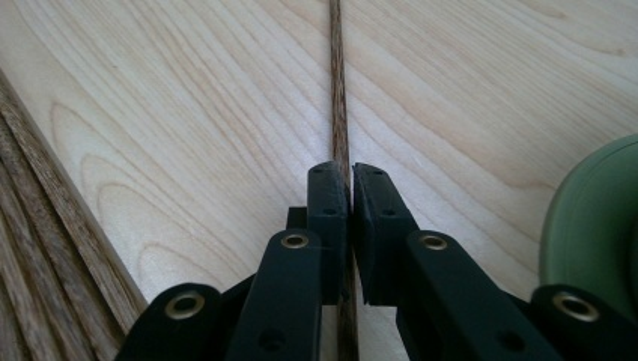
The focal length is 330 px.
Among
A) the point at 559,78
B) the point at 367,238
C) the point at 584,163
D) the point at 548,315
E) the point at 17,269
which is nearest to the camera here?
the point at 548,315

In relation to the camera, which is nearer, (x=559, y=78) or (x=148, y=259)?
(x=148, y=259)

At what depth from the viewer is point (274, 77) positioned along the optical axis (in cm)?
14.3

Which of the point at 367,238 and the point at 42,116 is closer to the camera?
the point at 367,238

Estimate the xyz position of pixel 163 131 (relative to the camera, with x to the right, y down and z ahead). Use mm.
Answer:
(-61, -19, 129)

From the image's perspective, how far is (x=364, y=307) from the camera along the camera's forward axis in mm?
88

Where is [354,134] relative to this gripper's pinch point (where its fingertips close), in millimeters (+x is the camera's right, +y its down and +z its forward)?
(6, -25, 20)

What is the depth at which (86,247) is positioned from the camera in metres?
0.107

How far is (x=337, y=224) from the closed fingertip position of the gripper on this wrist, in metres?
0.035

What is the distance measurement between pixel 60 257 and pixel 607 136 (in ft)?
0.701

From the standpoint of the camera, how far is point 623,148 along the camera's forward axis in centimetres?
13.1

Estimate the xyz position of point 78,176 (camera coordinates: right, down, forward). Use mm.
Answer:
(-88, -1, 119)

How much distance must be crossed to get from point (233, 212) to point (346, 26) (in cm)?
10.7

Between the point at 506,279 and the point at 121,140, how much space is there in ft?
0.489

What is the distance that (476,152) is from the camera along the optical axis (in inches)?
5.18

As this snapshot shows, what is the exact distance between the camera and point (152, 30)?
15.3 centimetres

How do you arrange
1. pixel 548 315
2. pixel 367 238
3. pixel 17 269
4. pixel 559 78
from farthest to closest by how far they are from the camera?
pixel 559 78
pixel 17 269
pixel 367 238
pixel 548 315

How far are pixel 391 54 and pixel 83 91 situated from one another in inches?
5.33

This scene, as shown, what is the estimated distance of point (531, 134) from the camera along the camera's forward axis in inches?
5.40

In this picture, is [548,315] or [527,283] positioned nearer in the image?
[548,315]

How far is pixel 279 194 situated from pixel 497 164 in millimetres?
87

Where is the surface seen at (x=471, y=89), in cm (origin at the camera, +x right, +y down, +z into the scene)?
(6.9, -4.1, 14.6)

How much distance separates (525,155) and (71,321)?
0.558 feet

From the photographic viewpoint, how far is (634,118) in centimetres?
14.4

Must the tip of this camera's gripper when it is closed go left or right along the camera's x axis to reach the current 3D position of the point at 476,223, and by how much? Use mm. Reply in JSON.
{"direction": "right", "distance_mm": 48}

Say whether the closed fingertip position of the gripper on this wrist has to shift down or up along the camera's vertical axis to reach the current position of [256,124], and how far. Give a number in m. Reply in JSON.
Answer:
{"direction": "up", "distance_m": 0.029}

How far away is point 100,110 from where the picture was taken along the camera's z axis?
0.432ft
